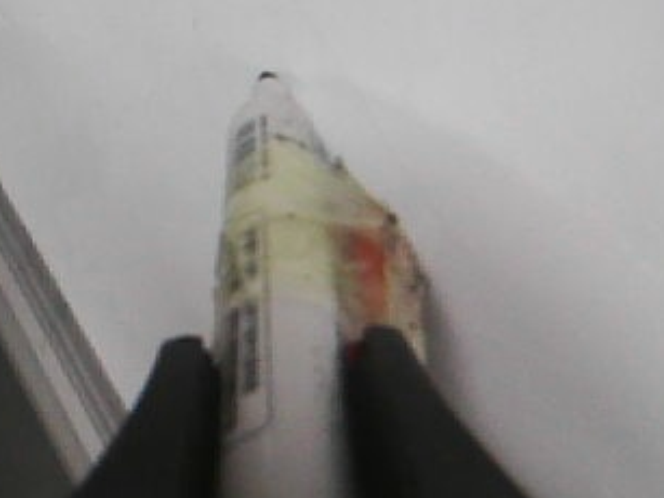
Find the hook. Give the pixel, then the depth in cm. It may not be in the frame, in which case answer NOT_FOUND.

NOT_FOUND

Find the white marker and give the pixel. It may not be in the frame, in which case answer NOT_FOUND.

column 284, row 280

